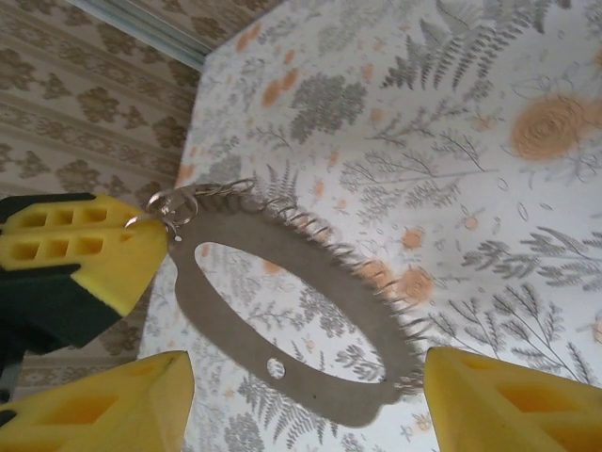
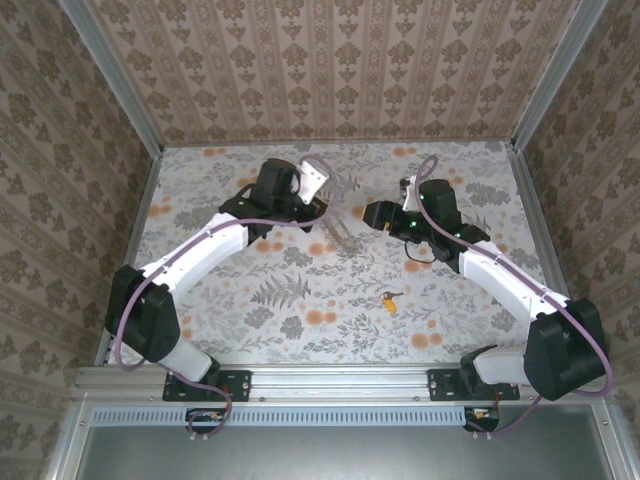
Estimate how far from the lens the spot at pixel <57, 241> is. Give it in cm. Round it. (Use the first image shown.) 15
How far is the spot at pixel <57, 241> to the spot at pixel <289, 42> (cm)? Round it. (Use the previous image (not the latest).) 46
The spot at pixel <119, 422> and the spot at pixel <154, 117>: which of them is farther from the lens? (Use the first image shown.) spot at pixel <154, 117>
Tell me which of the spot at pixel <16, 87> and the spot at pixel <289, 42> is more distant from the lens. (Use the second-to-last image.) spot at pixel <16, 87>
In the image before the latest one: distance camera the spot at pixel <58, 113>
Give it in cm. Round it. 64
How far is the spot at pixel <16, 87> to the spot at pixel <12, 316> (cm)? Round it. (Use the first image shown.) 63
